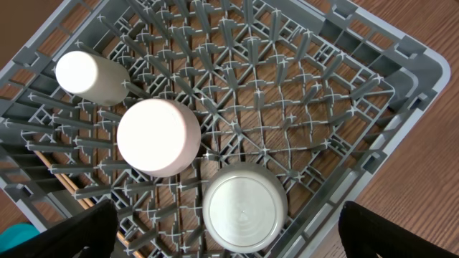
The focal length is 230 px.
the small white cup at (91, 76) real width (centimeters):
6.2
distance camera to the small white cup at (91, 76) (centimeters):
30.6
